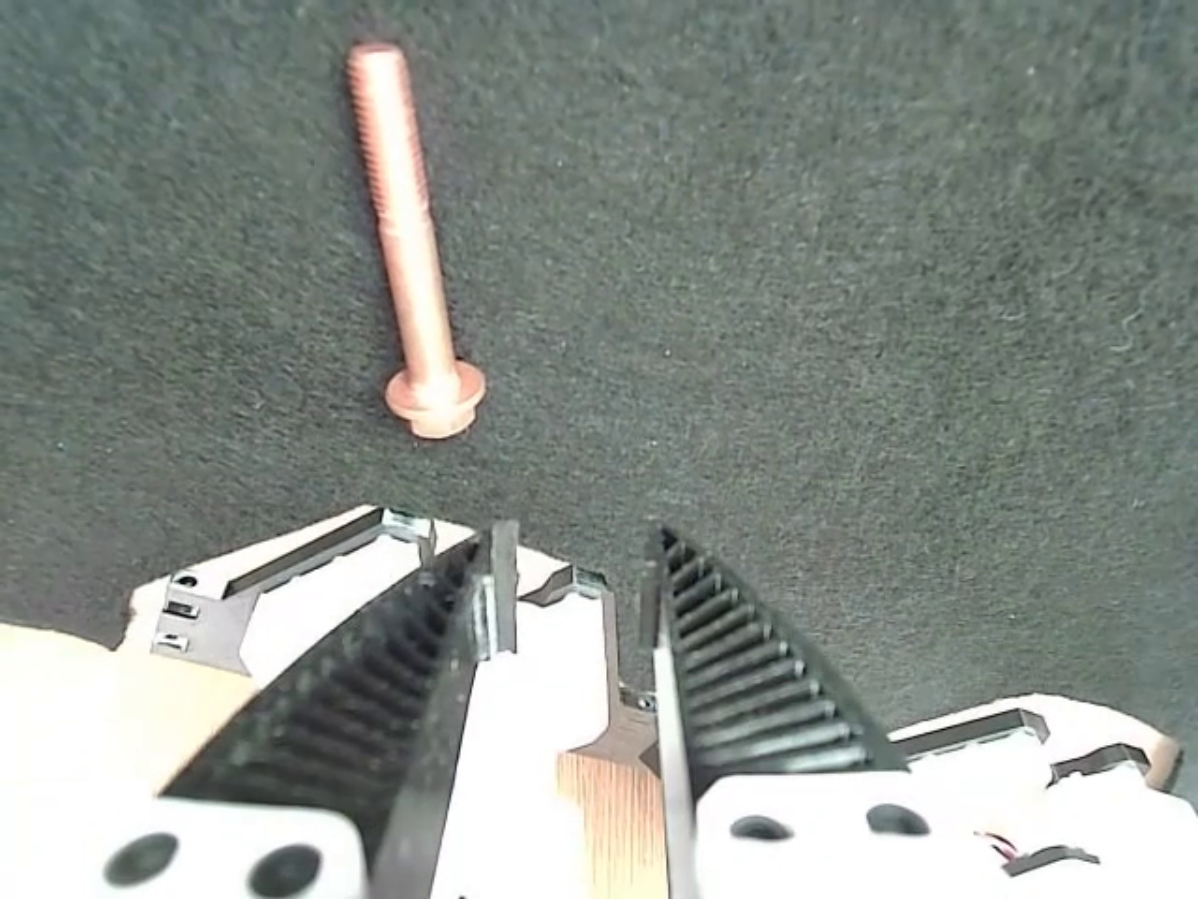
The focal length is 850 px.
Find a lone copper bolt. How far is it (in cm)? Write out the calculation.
Location: (416, 244)
Edges: (395, 47), (440, 438)
Size in the image = √((440 - 395)² + (438 - 47)²) = 394 px
True size ≈ 7.5 cm
Depth = focal length · true size / size in the image = 850 · 7.5 / 394 = 16.2 cm
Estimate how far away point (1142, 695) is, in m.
0.24
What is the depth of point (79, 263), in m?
0.17
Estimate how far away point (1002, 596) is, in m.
0.22
